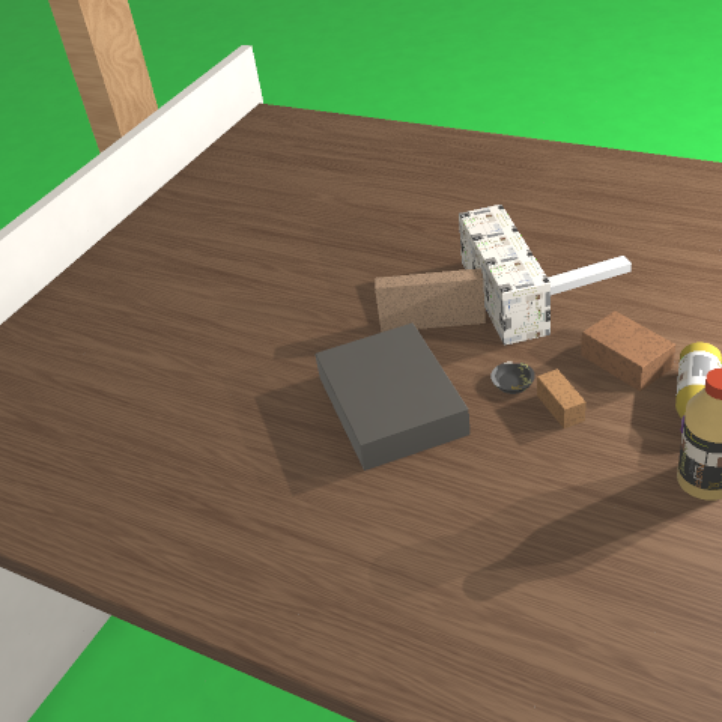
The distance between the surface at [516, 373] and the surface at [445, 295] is 5.3 in.
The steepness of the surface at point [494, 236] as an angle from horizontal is 0°.
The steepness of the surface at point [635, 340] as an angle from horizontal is 0°.
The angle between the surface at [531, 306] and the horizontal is 90°.
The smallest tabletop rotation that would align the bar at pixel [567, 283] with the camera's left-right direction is 17°.
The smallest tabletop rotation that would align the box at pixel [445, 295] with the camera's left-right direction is 1°.
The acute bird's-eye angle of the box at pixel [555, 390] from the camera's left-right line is 69°.
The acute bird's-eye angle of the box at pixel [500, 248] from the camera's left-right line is 78°.
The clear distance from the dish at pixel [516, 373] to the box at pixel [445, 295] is 3.5 in.
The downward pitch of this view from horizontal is 41°.
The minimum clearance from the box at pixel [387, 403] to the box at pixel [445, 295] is 1.4 in.
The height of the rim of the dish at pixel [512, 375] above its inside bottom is 0.3 in.
